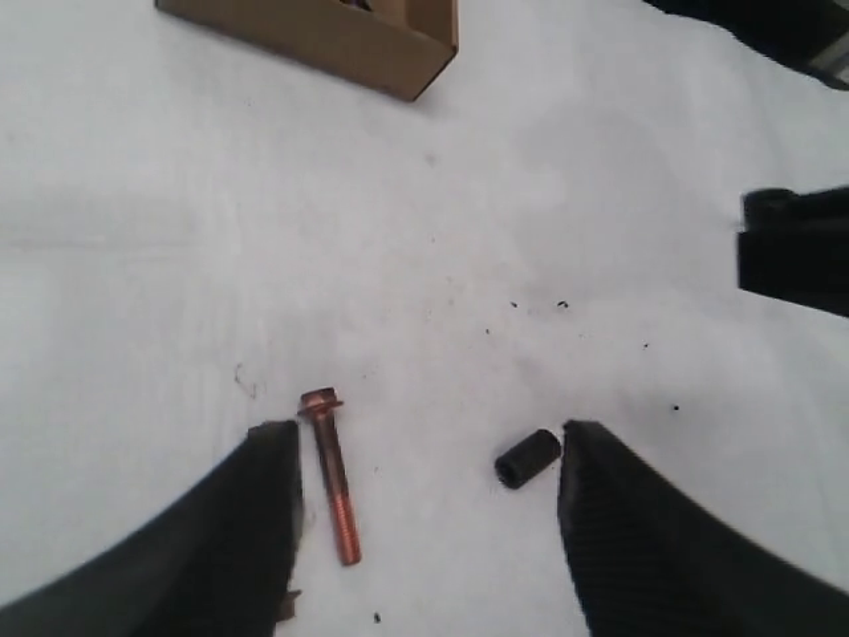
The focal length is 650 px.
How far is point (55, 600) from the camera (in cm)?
6.5
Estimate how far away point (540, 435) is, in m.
0.351
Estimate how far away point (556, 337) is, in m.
0.401
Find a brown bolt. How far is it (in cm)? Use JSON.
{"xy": [320, 404], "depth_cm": 28.9}
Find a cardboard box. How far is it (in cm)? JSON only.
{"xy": [393, 47], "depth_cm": 36.3}
